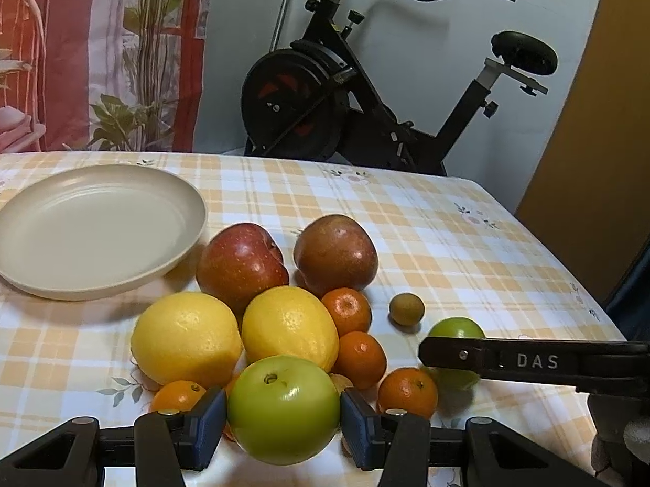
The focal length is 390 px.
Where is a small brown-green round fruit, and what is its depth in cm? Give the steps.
Location: (406, 309)
Edge pixels: (407, 292), (407, 325)
Apparent size = 325 - 292 = 33 px
Actual size ≈ 2.6 cm
Distance = focal length · actual size / apparent size = 390 · 2.6 / 33 = 30.7 cm
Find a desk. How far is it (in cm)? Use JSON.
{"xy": [421, 241], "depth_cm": 40.5}
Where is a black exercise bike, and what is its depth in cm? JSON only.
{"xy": [342, 79], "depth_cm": 113.9}
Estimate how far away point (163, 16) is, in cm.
70.5
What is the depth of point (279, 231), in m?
0.371
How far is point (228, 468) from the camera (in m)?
0.196
